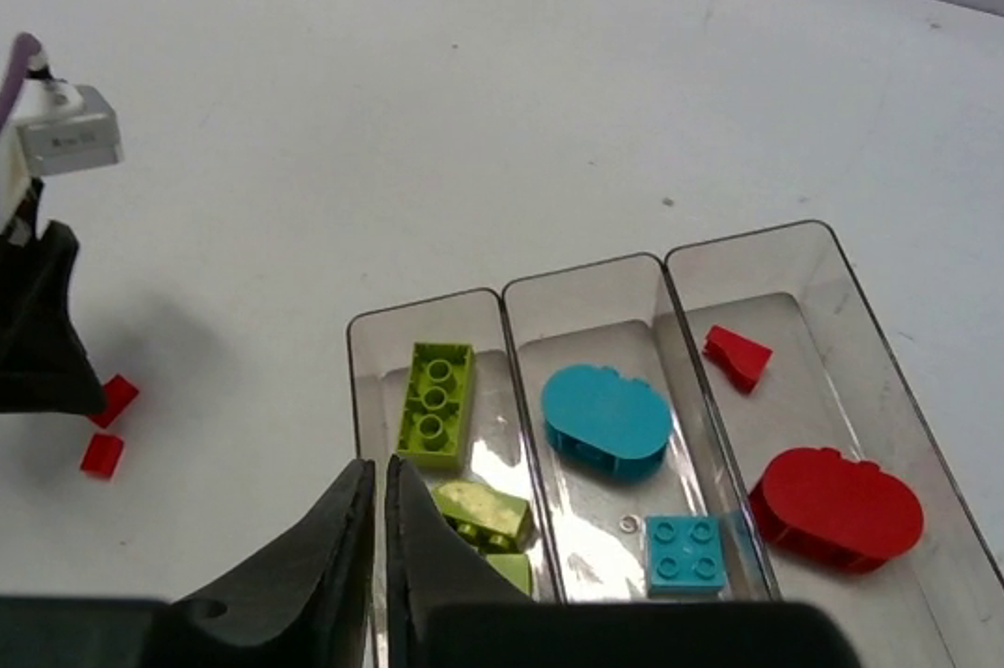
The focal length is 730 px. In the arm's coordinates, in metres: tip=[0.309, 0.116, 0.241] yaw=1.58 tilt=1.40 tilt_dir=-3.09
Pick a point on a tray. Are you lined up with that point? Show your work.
Tray: pixel (924, 622)
Spot straight below the gripper: (493, 659)
Error right in the picture ≈ 0.187 m
Error up in the picture ≈ 0.009 m
Picture right, in the arm's axes = (cos(yaw), sin(yaw)) = (cos(1.58), sin(1.58)) = (-0.009, 1.000)
Picture up, in the arm's axes = (-sin(yaw), cos(yaw)) = (-1.000, -0.009)
Move = error right · picture right + error up · picture up = 0.187 · (-0.009, 1.000) + 0.009 · (-1.000, -0.009) = (-0.011, 0.187) m
Goal = tip + move = (0.309, 0.116) + (-0.011, 0.187) = (0.298, 0.303) m
Distance to move = √((-0.011)² + 0.187²) = 0.187 m
Lined up (within 0.02 m)? 0.187 ≥ 0.02, so no
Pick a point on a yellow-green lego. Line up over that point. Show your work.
Yellow-green lego: pixel (435, 420)
Spot straight below the gripper: (493, 659)
Error right in the picture ≈ -0.022 m
Error up in the picture ≈ 0.113 m
Picture right, in the arm's axes = (cos(yaw), sin(yaw)) = (cos(1.58), sin(1.58)) = (-0.009, 1.000)
Picture up, in the arm's axes = (-sin(yaw), cos(yaw)) = (-1.000, -0.009)
Move = error right · picture right + error up · picture up = -0.022 · (-0.009, 1.000) + 0.113 · (-1.000, -0.009) = (-0.113, -0.023) m
Goal = tip + move = (0.309, 0.116) + (-0.113, -0.023) = (0.196, 0.093) m
Distance to move = √((-0.113)² + (-0.023)²) = 0.115 m
Lined up to begin with (within 0.02 m)? 0.115 ≥ 0.02, so no
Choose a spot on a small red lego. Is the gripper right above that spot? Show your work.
Small red lego: pixel (741, 357)
Spot straight below the gripper: (493, 659)
Error right in the picture ≈ 0.133 m
Error up in the picture ≈ 0.138 m
Picture right, in the arm's axes = (cos(yaw), sin(yaw)) = (cos(1.58), sin(1.58)) = (-0.009, 1.000)
Picture up, in the arm's axes = (-sin(yaw), cos(yaw)) = (-1.000, -0.009)
Move = error right · picture right + error up · picture up = 0.133 · (-0.009, 1.000) + 0.138 · (-1.000, -0.009) = (-0.139, 0.132) m
Goal = tip + move = (0.309, 0.116) + (-0.139, 0.132) = (0.170, 0.248) m
Distance to move = √((-0.139)² + 0.132²) = 0.192 m
Lined up (within 0.02 m)? 0.192 ≥ 0.02, so no
